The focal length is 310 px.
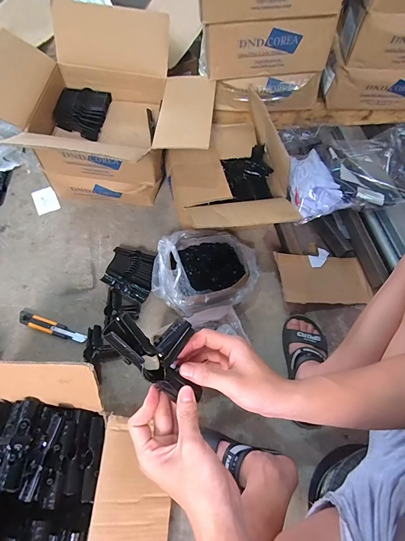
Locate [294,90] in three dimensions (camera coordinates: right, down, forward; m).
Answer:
(0.252, -0.492, 0.858)

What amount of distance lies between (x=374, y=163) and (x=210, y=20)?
1.911ft

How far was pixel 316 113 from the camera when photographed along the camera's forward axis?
98.4 cm

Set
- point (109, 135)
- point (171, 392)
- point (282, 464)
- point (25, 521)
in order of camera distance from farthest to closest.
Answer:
1. point (109, 135)
2. point (282, 464)
3. point (25, 521)
4. point (171, 392)

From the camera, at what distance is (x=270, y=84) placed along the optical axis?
33.11 inches

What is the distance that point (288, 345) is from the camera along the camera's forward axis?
0.758m

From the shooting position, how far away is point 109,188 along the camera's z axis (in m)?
0.874

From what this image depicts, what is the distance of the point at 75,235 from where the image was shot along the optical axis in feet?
3.024

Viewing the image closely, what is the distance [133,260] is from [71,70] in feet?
1.778

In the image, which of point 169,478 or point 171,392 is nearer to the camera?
point 169,478

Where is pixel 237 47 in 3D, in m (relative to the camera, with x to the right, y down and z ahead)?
(0.085, -0.539, 0.758)

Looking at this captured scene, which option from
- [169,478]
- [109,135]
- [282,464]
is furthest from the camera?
[109,135]

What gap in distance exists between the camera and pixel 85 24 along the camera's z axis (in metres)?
0.750

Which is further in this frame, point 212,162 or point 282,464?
point 212,162

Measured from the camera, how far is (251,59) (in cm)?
78.3

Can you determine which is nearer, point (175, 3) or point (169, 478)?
point (169, 478)

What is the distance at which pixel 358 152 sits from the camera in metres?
0.915

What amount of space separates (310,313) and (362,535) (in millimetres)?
492

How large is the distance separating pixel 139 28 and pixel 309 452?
105.3cm

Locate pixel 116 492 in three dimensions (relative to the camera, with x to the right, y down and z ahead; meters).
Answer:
(-0.150, 0.389, 0.548)

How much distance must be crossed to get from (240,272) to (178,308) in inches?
7.78

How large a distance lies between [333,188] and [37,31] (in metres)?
1.240

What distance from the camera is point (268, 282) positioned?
0.875 metres
